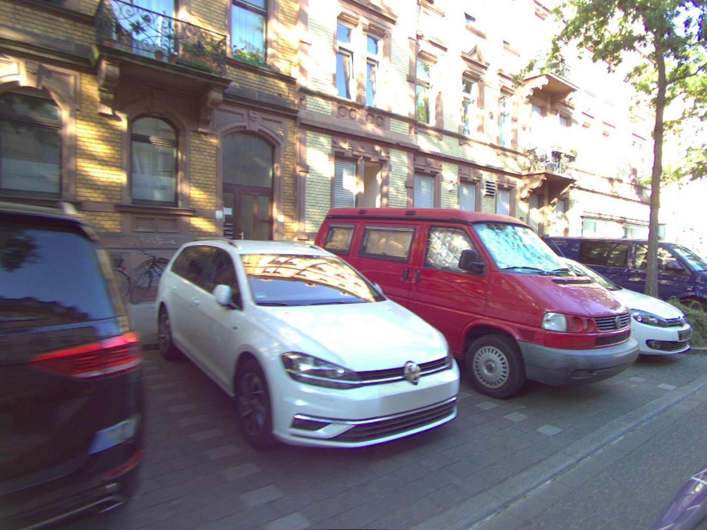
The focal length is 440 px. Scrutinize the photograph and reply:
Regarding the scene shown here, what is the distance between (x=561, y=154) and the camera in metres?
18.1

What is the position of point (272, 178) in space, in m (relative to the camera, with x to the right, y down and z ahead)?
(-2.06, -2.12, 11.15)

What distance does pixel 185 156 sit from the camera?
9.68m

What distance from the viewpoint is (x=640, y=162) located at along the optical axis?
83.2 feet

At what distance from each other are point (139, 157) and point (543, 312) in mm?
8898

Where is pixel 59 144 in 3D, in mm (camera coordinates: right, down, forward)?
(-5688, -2241, 8439)

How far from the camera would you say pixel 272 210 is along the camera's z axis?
36.7 feet

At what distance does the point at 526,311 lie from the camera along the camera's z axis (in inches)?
171

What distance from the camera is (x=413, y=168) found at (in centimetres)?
1408

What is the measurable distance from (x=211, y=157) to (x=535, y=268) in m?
7.89

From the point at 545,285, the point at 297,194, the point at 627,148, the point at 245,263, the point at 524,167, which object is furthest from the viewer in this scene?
the point at 627,148

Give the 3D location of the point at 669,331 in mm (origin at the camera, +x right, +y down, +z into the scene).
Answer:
(4333, 881, 6048)

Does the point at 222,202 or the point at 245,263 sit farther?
the point at 222,202

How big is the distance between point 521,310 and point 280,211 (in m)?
7.83

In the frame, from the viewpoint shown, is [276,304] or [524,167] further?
[524,167]

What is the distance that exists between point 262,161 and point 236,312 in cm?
899

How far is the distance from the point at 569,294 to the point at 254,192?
8271 millimetres

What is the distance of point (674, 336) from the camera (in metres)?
6.00

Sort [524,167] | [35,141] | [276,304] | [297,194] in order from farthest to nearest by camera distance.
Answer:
[524,167]
[35,141]
[297,194]
[276,304]

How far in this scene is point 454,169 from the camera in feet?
50.5

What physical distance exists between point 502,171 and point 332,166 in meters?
8.25

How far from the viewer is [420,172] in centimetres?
1462

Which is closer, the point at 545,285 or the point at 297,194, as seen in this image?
the point at 545,285
